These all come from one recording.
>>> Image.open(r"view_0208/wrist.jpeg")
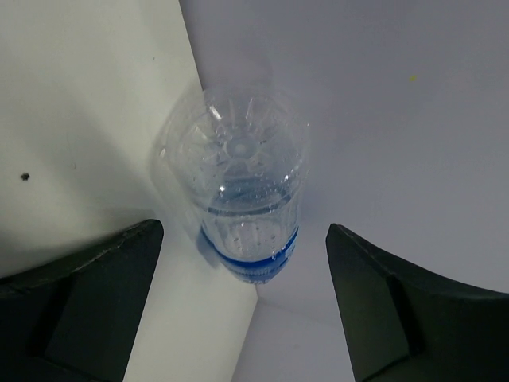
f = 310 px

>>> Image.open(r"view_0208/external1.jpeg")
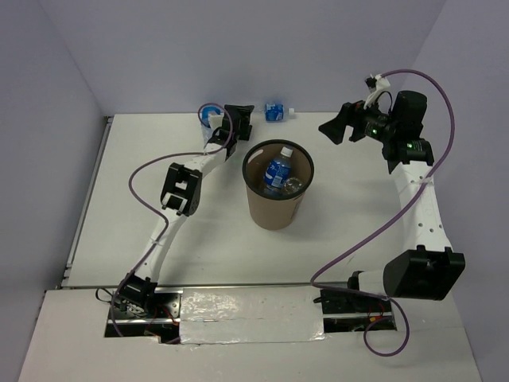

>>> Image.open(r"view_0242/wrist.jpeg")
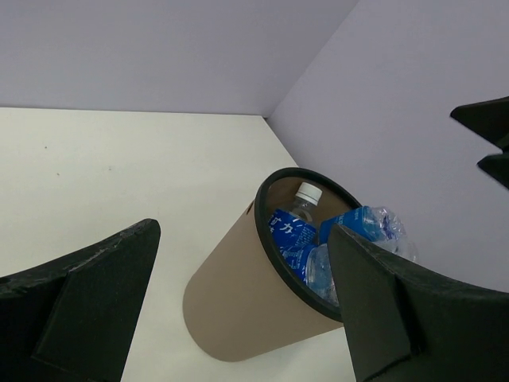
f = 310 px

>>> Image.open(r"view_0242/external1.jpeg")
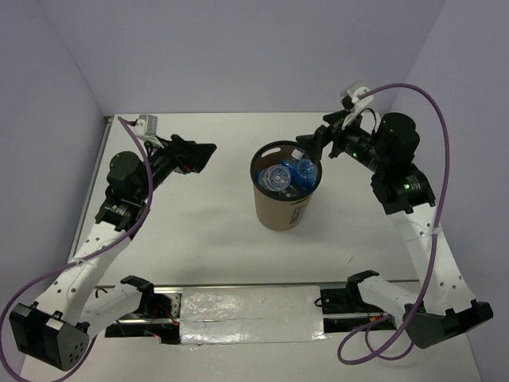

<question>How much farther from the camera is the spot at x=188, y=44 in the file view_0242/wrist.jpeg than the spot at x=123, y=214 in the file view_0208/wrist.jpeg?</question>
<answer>19.0 in</answer>
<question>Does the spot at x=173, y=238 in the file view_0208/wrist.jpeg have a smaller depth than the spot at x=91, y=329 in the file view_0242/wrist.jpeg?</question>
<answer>no</answer>
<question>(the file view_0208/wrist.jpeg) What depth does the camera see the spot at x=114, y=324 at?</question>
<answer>roughly 4.2 in</answer>
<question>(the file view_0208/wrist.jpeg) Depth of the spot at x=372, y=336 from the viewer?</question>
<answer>roughly 3.6 in</answer>
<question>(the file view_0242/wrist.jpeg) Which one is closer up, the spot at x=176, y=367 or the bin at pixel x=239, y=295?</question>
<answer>the bin at pixel x=239, y=295</answer>
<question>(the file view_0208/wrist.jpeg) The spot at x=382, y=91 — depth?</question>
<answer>roughly 5.4 in</answer>
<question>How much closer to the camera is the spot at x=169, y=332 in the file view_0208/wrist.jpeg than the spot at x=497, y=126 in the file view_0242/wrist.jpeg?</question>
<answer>4.7 in</answer>
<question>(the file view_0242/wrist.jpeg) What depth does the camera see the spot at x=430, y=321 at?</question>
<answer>roughly 2.5 in</answer>
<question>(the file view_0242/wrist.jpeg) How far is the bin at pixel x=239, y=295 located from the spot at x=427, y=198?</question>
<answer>roughly 23.4 in</answer>
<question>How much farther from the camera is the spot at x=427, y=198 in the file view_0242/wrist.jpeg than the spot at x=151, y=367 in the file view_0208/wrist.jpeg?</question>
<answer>21.8 in</answer>
